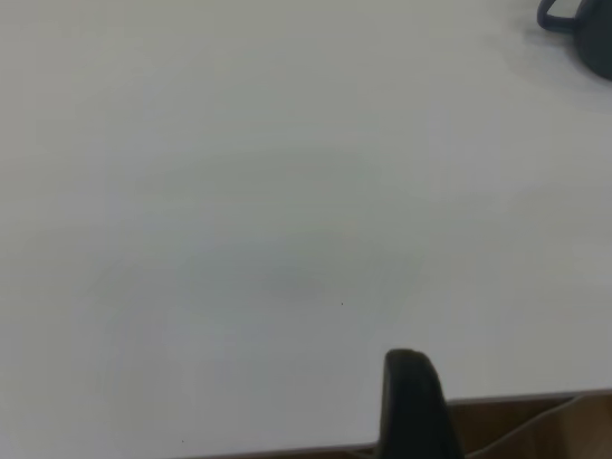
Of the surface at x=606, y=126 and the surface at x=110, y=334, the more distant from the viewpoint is the surface at x=606, y=126.
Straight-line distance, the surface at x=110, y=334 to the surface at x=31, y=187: 13.7 centimetres.
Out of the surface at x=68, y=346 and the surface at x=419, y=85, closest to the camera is the surface at x=68, y=346.
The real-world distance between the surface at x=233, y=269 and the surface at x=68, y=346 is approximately 12.6 centimetres.
